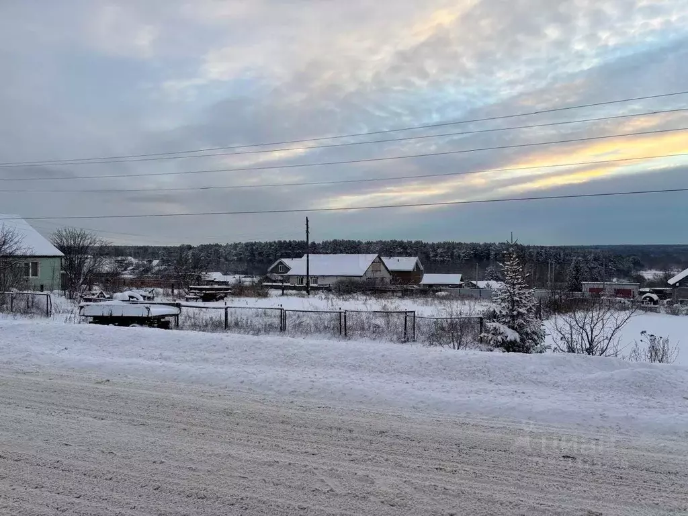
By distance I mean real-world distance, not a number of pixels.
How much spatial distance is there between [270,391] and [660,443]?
16.7 feet

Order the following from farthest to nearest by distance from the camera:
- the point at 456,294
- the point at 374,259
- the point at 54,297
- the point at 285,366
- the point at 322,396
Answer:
the point at 374,259
the point at 456,294
the point at 54,297
the point at 285,366
the point at 322,396

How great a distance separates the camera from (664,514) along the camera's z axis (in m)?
3.62

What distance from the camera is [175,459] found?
447 cm

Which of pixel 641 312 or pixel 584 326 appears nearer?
pixel 584 326

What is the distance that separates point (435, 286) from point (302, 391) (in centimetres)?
6885

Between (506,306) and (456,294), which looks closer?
(506,306)

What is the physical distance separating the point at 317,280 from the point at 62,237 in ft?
127

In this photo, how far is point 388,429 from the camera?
5414mm

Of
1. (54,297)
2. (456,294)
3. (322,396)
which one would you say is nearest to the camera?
(322,396)

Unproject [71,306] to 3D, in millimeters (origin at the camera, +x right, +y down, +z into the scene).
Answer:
(-14793, 2608, 24656)

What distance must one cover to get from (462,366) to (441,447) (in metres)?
3.49

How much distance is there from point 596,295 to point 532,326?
4350 mm

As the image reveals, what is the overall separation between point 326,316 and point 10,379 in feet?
43.9

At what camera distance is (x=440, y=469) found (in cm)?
435

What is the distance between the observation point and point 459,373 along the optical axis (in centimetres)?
802

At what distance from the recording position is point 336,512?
11.7 ft

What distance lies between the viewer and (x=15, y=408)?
5.96m

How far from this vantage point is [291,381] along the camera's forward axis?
743 centimetres

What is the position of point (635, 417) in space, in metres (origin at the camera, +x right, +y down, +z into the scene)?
(3.75, 2.05, 5.85)

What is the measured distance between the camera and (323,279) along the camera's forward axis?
7362 cm

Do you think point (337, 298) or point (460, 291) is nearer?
point (337, 298)

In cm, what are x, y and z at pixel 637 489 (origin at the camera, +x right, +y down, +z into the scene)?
(261, 205, 403)
